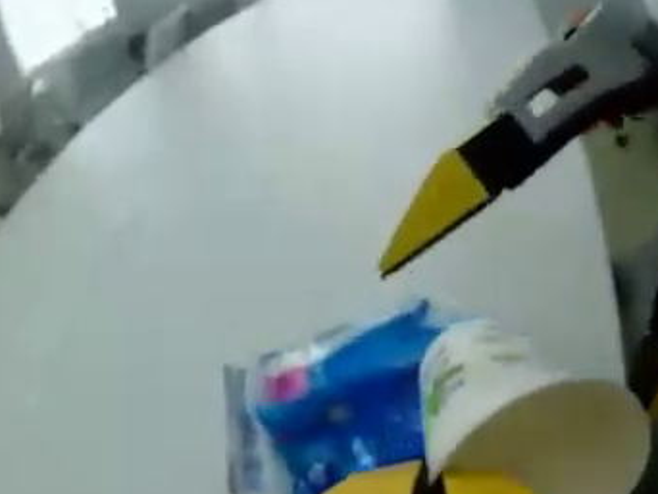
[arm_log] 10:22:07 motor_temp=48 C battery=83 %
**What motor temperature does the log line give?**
48 C

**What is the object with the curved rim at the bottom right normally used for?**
It is normally used for holding a drink.

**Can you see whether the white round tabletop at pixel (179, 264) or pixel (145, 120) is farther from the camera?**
Pixel (145, 120).

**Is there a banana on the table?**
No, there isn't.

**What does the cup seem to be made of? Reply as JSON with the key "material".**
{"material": "paper"}

